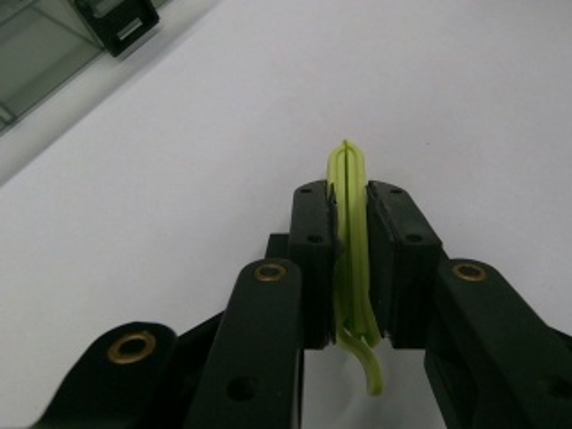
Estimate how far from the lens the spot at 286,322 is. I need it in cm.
6.0 centimetres.
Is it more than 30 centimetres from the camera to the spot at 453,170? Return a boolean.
False
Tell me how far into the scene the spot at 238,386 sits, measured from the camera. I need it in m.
0.051 metres.
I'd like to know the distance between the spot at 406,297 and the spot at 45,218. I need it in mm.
126 millimetres.
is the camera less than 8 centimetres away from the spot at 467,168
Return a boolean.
False
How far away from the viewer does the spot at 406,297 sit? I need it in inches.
3.0 inches.
